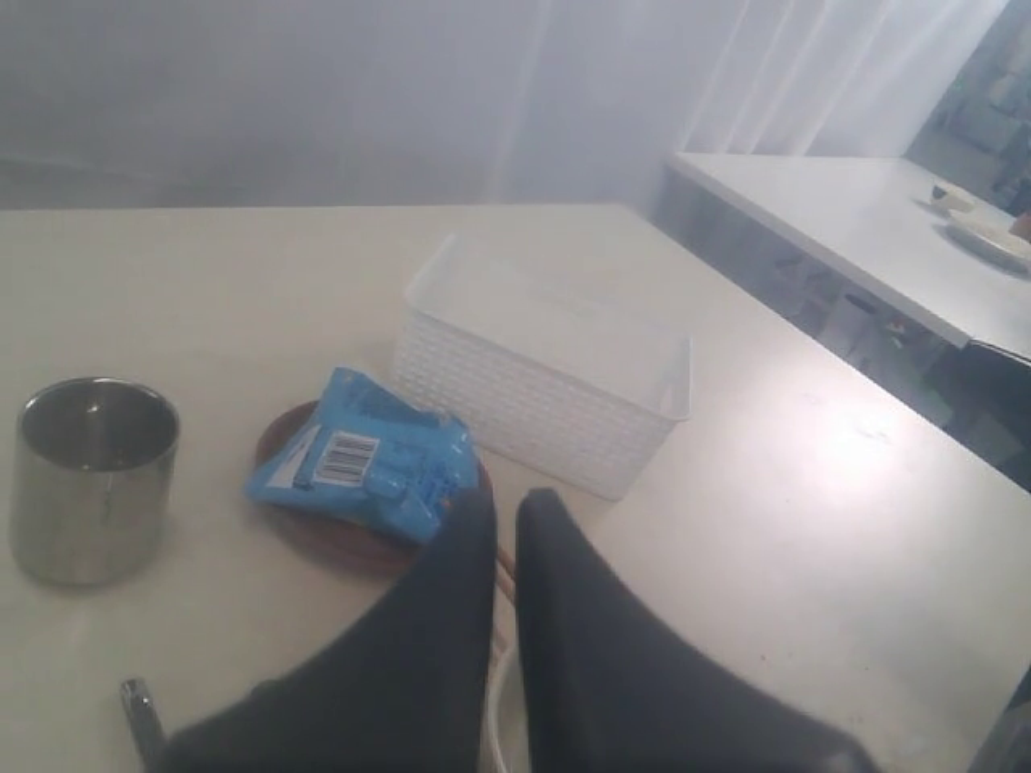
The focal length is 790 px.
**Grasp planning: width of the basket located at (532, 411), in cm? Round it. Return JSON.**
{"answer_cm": 19}

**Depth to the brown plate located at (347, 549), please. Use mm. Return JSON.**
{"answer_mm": 445}

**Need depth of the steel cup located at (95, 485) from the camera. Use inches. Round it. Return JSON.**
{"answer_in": 14}

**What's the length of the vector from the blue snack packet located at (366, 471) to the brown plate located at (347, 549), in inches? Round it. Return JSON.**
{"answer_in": 2}

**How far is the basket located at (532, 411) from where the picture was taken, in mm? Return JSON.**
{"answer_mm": 555}

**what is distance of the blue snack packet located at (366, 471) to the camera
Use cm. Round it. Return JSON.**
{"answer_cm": 45}

